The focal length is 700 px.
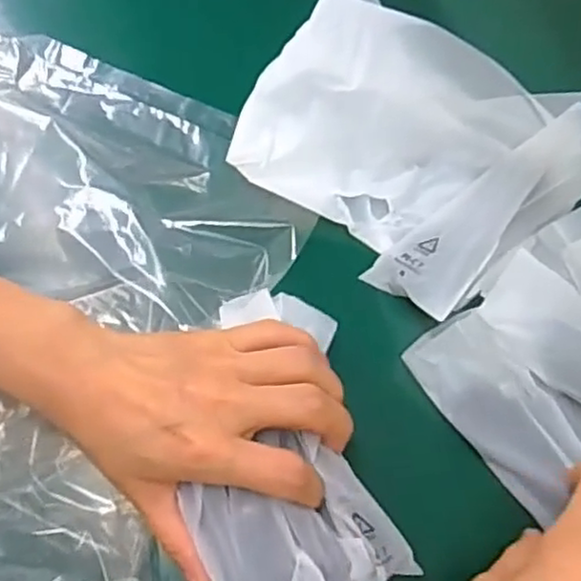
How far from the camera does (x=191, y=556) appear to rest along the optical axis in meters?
0.311

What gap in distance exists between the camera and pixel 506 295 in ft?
1.150

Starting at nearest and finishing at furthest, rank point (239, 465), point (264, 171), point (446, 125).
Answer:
point (239, 465) < point (264, 171) < point (446, 125)

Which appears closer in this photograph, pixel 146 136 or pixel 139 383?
pixel 139 383

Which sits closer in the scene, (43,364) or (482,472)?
(43,364)

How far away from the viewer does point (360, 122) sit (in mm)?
408

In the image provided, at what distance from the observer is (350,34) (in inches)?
16.27

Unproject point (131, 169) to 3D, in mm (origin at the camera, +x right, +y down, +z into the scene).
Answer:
(-93, -71, 399)

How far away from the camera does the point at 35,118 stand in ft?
1.337

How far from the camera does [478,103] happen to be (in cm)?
43.2

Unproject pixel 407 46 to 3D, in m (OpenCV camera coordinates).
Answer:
(0.070, -0.147, 0.422)

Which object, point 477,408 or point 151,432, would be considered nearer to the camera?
point 151,432

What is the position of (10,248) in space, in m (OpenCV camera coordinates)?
(-0.154, -0.023, 0.371)

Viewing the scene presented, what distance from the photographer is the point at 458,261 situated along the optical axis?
37.6cm

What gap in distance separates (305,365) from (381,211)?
12.8 cm

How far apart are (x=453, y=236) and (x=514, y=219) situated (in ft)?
0.134

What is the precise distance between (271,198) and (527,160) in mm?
150

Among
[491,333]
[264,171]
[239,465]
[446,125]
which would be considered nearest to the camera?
[239,465]

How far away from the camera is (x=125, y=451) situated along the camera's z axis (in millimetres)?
306

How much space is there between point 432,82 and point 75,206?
22.5cm

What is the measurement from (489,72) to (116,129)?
23.0 cm

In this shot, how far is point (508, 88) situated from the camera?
43.1 cm

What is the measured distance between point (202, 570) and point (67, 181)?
0.711 feet
